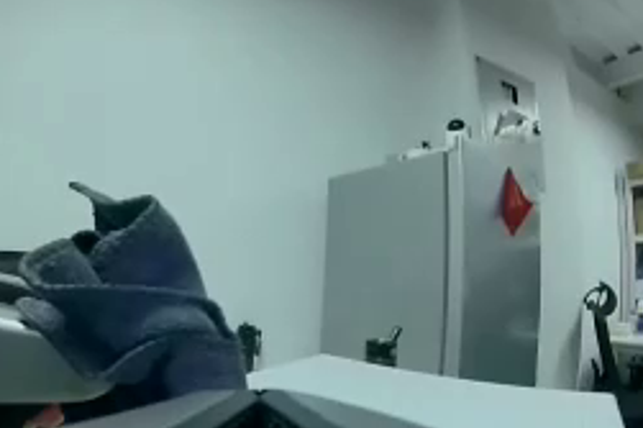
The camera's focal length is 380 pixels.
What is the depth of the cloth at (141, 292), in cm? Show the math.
Actual size ≈ 5.7 cm
Edges: (50, 338), (196, 265)
Apparent size = √((196 - 50)² + (338 - 265)²) = 163 px
Depth = focal length · actual size / apparent size = 380 · 5.7 / 163 = 13.3 cm
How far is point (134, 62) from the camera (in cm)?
130.2
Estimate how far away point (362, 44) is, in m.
1.659
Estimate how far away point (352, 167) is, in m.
1.548
